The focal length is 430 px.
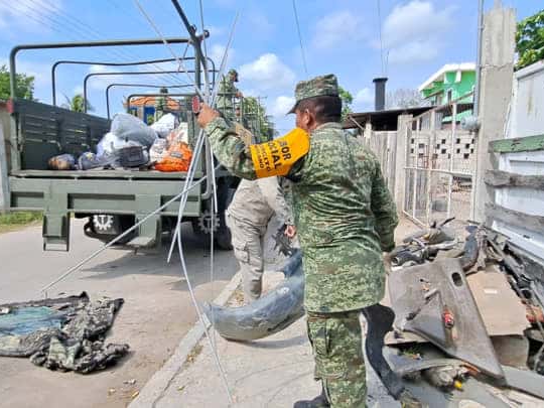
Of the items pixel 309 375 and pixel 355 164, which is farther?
pixel 309 375

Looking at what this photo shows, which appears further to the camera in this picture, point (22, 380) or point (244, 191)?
point (244, 191)

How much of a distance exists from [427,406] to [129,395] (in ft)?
5.67

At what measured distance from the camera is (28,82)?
31.3m

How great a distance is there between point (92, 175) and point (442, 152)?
519 cm

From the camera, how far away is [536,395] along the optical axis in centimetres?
242

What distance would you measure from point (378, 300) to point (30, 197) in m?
3.83

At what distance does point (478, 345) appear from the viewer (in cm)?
258

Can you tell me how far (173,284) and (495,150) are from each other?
11.4 ft

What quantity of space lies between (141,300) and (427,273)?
2.67 metres

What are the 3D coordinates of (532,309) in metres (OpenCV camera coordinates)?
(1.78, 0.73, 3.02)

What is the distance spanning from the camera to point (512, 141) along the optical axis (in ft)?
11.9

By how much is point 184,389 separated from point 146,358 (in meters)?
0.70

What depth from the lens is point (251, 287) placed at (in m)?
3.61

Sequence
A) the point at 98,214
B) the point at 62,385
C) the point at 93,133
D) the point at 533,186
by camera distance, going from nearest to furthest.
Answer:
the point at 62,385 < the point at 533,186 < the point at 98,214 < the point at 93,133

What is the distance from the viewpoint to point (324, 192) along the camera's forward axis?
72.3 inches

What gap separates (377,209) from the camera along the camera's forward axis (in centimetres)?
220

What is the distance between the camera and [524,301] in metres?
3.12

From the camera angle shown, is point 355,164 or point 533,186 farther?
point 533,186

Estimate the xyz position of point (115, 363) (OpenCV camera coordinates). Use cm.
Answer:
(-110, 112, 295)

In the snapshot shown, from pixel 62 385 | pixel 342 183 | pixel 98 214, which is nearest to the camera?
pixel 342 183

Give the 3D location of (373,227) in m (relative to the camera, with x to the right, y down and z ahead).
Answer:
(0.48, 0.11, 2.05)

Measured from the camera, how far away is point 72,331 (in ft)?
10.8
